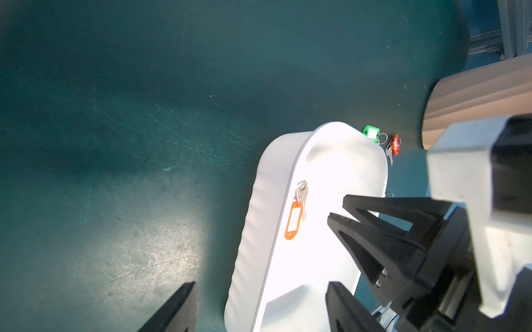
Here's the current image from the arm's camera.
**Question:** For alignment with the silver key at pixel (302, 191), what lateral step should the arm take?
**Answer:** right by 0.048m

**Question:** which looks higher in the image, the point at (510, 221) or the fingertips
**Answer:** the point at (510, 221)

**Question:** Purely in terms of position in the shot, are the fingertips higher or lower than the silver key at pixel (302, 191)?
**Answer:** lower

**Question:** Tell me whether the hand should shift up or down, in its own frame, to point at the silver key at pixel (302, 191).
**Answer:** down

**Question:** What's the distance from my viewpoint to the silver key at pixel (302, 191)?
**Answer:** 0.230m

